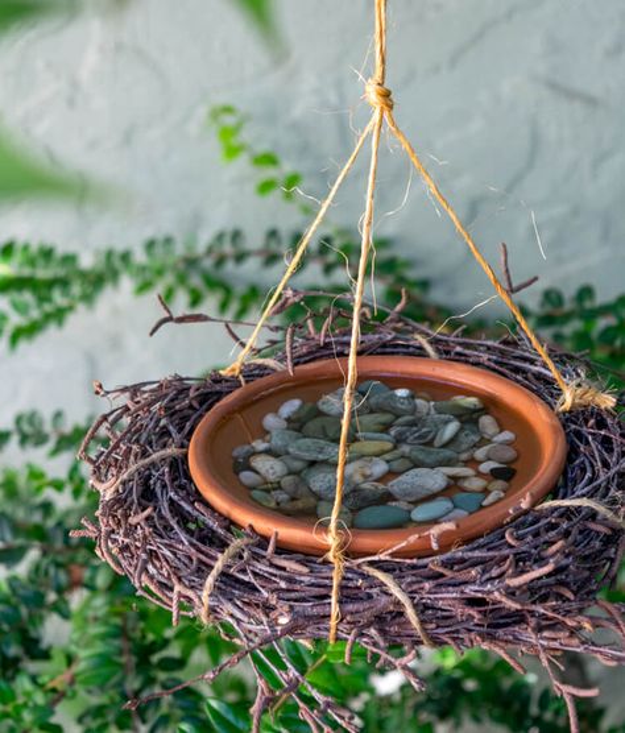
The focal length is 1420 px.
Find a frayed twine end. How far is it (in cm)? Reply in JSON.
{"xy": [584, 398], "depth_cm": 96.3}
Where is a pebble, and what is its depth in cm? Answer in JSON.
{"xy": [418, 484], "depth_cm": 91.5}
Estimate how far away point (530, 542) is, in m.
0.839
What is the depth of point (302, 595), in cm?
82.6
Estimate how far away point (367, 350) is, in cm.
107.2
